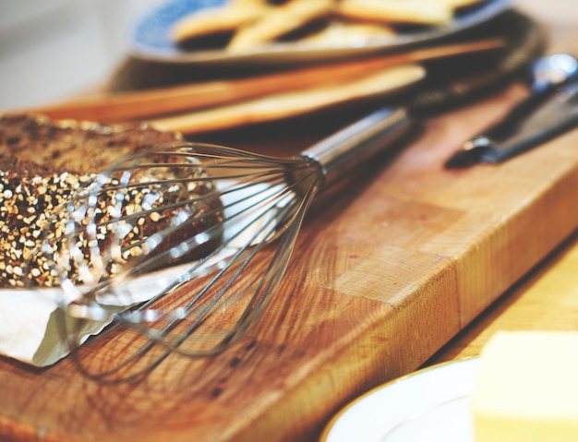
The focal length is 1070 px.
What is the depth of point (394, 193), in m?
0.773
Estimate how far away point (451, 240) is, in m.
0.683
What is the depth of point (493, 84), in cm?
95.2
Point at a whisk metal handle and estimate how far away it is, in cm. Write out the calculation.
Pixel: (358, 142)
Edge pixels: (319, 163), (407, 114)
Apparent span = sqrt((407 - 319)^2 + (163 - 114)^2) = 101 px
Actual span: about 7.5 cm
Depth = focal length * actual span / apparent span = 1070 * 7.5 / 101 = 79.5 cm
